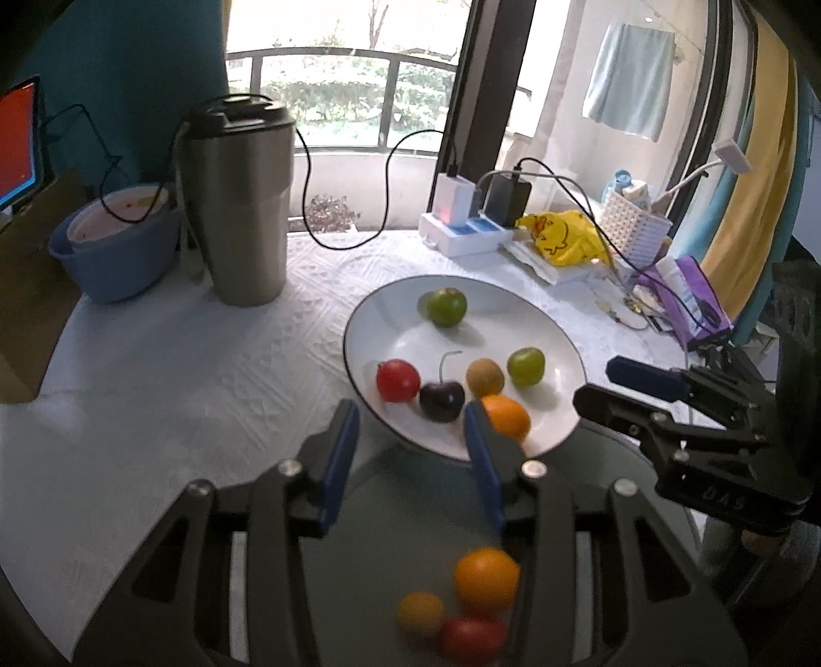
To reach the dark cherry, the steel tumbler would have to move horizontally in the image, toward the right.
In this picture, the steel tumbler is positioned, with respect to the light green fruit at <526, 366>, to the left.
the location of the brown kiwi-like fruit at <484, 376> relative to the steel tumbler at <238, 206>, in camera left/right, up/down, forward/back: 17.0 centimetres right, 11.8 centimetres down and 1.7 centimetres forward
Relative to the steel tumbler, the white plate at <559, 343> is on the right in the image.
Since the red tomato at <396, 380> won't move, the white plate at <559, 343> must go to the left in the image to meet it.
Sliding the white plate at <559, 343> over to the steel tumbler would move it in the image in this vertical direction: up.
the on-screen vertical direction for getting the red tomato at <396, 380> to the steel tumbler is up
